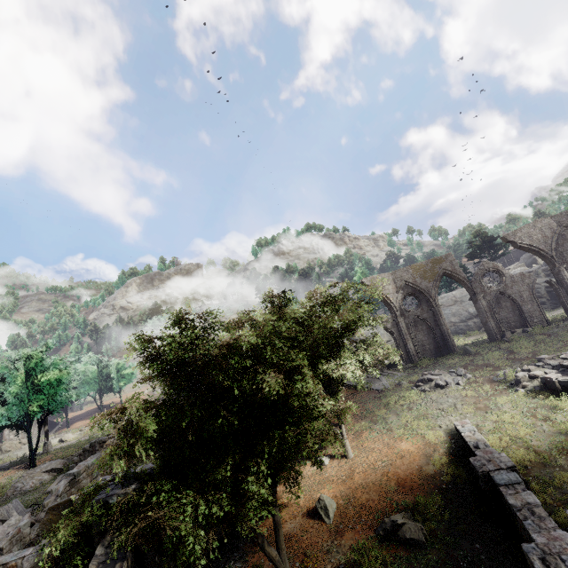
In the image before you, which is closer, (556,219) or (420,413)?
(420,413)

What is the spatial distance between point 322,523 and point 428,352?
21.7 metres

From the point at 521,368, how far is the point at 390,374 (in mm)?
9719

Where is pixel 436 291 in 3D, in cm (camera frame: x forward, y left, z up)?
(2978, -1596, -79)

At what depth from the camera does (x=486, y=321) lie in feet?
91.9

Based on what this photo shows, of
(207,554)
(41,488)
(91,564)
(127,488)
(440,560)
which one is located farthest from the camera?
(41,488)

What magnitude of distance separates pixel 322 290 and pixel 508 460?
40.2ft

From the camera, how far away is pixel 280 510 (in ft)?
44.2

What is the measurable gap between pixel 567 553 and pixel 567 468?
6814 mm

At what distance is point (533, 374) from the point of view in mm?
17656

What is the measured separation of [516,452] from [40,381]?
120 ft

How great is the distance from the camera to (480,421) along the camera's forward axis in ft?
52.0

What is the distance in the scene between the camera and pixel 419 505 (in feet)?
38.0

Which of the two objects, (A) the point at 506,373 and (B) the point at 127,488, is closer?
(B) the point at 127,488

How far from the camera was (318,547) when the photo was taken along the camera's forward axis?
11.0 metres

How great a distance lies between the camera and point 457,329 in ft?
131

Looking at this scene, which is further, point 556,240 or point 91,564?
point 556,240

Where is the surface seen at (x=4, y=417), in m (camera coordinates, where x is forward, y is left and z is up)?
(26.45, 26.00, -12.44)

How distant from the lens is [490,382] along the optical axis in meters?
19.8

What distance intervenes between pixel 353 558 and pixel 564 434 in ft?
36.4

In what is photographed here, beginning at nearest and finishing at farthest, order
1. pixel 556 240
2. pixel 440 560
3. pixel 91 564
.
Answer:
pixel 91 564
pixel 440 560
pixel 556 240

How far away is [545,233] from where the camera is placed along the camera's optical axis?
28.3 m

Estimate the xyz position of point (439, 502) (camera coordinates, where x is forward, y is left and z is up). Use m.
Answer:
(11.17, -6.13, -8.61)
